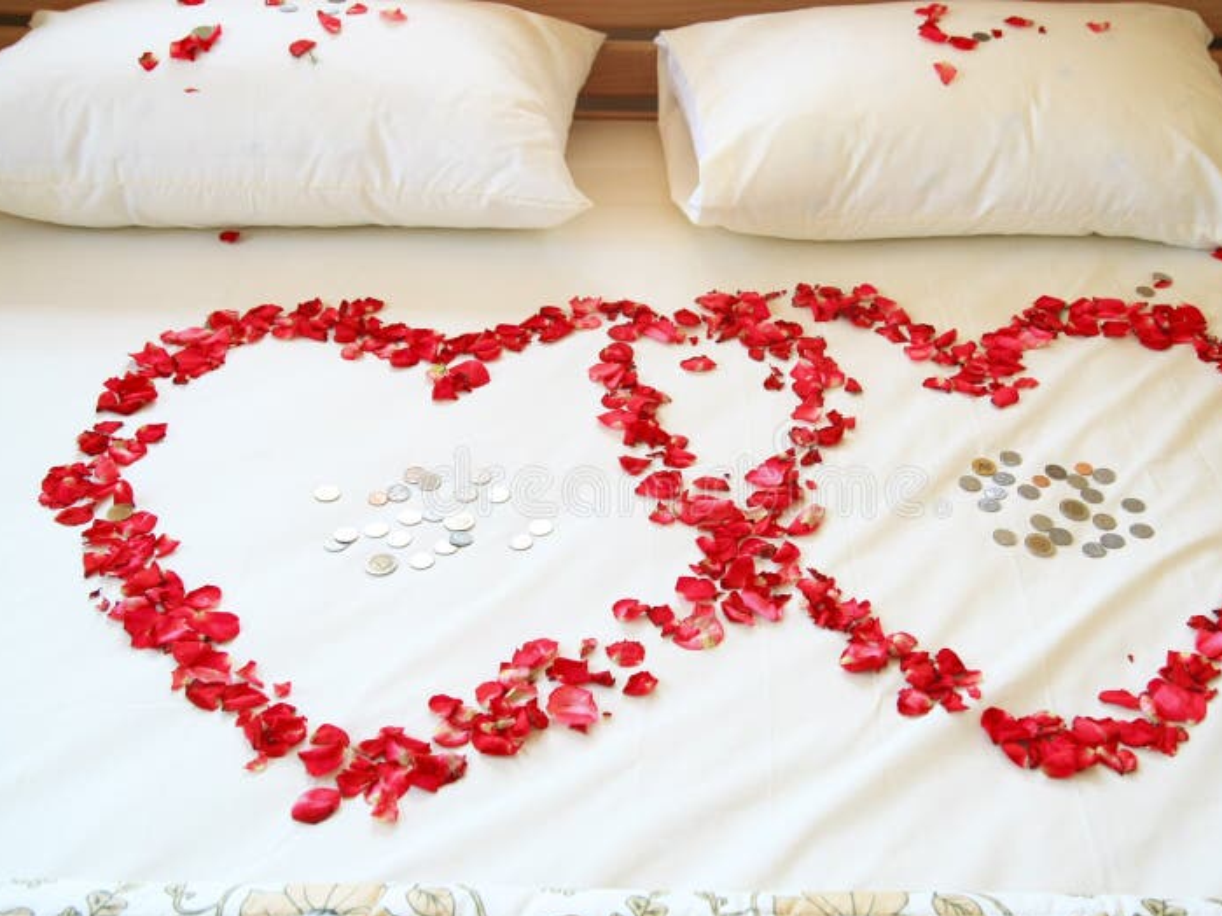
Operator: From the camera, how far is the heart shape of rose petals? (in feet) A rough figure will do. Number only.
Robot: 5
